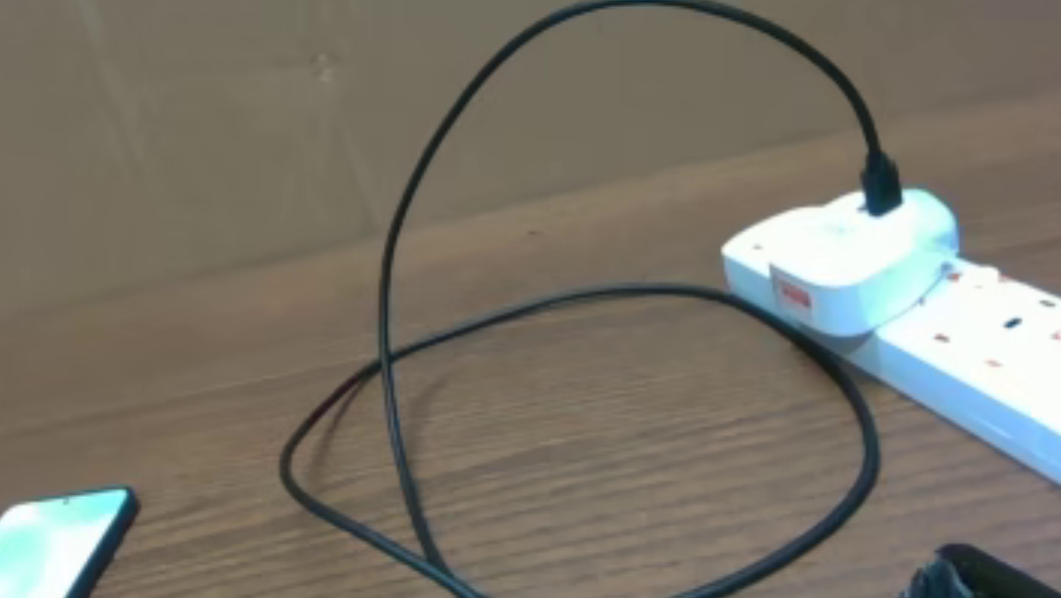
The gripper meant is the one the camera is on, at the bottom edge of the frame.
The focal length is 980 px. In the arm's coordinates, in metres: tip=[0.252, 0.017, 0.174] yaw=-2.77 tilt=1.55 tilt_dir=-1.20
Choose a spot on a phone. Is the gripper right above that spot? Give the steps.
Phone: at (28, 572)
Going straight down, the gripper lands: below the image
Gap right in the image ≈ -0.245 m
Gap up in the image ≈ 0.246 m
Image right, in the arm's axes = (cos(yaw), sin(yaw)) = (cos(-2.77), sin(-2.77)) = (-0.932, -0.363)
Image up, in the arm's axes = (-sin(yaw), cos(yaw)) = (0.363, -0.932)
Move = gap right × image right + gap up × image up = -0.245 × (-0.932, -0.363) + 0.246 × (0.363, -0.932) = (0.318, -0.140) m
Target = tip + move = (0.252, 0.017) + (0.318, -0.140) = (0.570, -0.123) m
Distance to move = √(0.318² + (-0.140)²) = 0.347 m
Lined up (within 0.02 m)? 0.347 ≥ 0.02, so no
